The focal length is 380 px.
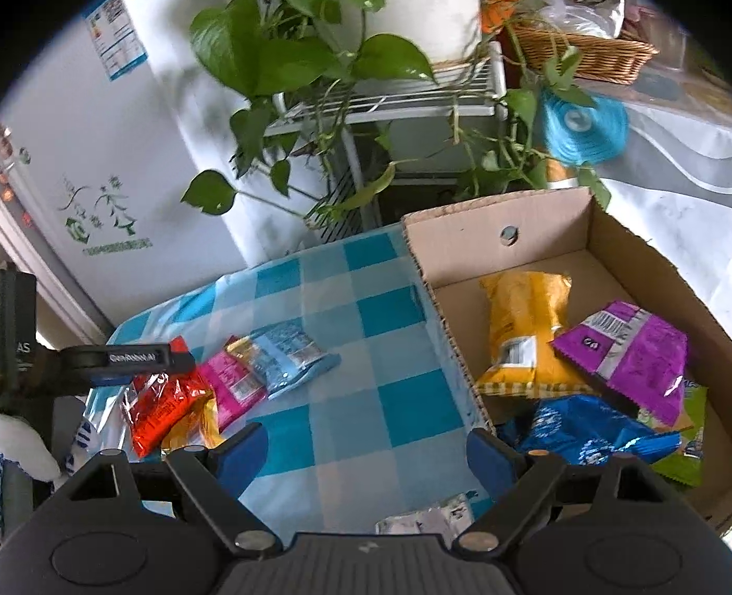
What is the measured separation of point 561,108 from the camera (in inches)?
13.23

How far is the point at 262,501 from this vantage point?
0.791 feet

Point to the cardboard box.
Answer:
(432,290)

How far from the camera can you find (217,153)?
1.283ft

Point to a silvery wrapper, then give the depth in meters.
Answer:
[432,517], 0.188 meters

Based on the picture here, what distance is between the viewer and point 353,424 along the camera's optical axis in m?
0.28

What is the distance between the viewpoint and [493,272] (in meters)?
0.34

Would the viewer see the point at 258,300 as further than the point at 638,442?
Yes

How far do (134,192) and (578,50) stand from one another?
52.8 centimetres

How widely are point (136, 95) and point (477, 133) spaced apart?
1.136 feet

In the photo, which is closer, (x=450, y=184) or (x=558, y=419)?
(x=558, y=419)

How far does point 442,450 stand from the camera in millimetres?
245

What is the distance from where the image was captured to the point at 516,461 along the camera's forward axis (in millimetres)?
86

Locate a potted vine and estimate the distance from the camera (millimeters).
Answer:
(302,61), 257 millimeters

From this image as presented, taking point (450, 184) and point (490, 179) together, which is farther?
point (450, 184)

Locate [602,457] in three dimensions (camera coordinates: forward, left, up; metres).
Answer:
(0.144, -0.110, -0.072)

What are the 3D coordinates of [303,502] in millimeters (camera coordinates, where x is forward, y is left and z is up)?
(237, 43, -140)

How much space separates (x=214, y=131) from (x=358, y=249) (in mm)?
217

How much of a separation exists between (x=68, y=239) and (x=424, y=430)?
0.68 m

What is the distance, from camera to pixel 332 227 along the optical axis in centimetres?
65.6
